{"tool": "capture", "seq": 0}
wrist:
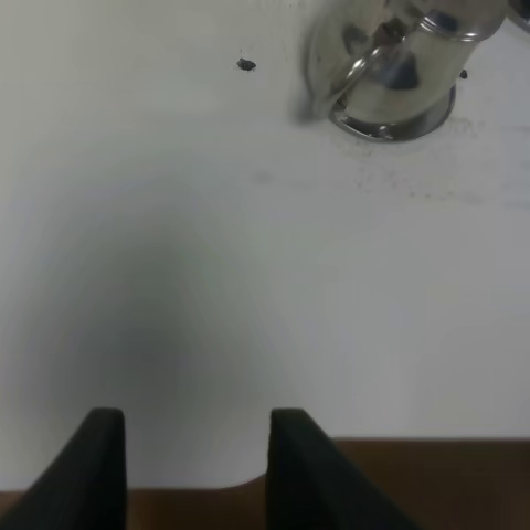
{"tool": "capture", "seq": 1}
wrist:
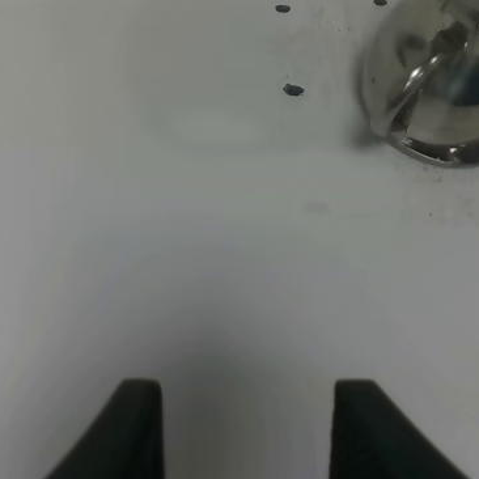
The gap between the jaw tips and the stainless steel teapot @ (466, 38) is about twenty-eight centimetres.
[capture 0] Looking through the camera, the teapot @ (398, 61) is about thirty-five centimetres away.
